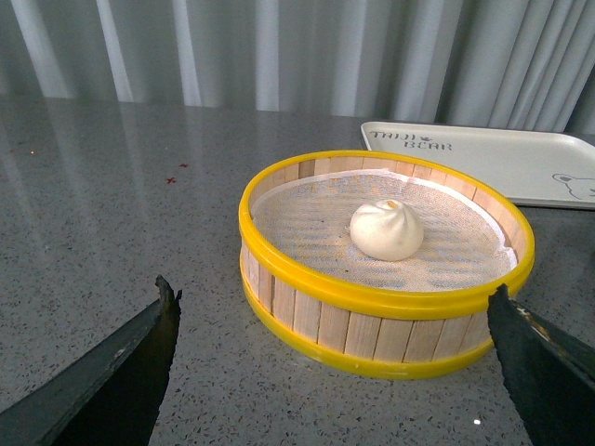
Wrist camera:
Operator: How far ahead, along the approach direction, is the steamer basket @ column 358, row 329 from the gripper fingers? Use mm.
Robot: The fingertips would draw level with the steamer basket after a forward move of 78 millimetres.
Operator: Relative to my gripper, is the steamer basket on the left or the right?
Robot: From the hand's current position, the steamer basket is to the right.
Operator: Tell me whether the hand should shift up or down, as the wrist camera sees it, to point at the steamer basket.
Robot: For pointing at the steamer basket, the required shift in the wrist image is down.
